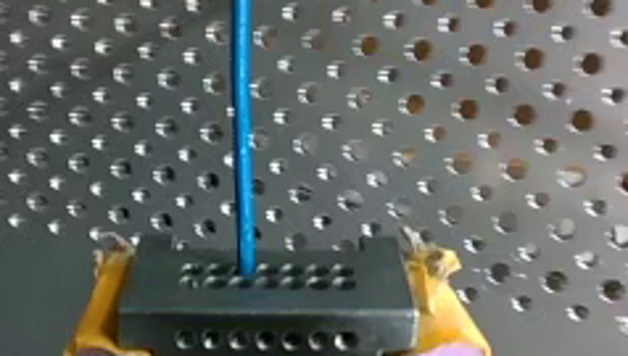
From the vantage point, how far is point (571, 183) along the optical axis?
0.308 meters

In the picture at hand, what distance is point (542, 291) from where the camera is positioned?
307 mm

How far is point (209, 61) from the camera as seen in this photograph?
1.086 feet

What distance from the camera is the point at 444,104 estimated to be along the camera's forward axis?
31.2 cm

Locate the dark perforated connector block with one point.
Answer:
(267, 323)

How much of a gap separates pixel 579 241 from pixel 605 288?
0.021 metres

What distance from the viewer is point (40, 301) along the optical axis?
35.7 cm

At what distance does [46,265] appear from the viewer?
0.355 meters

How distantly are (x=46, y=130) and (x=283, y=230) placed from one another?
0.118 metres

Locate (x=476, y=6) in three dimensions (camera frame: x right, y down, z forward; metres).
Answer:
(0.060, -0.064, 0.308)

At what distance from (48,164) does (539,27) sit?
21.3 cm

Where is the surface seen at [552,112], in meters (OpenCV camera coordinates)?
(0.088, -0.024, 0.304)

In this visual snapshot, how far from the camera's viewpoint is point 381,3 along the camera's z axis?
31.5cm

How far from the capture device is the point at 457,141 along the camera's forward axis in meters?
0.312

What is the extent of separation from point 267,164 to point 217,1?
0.227ft
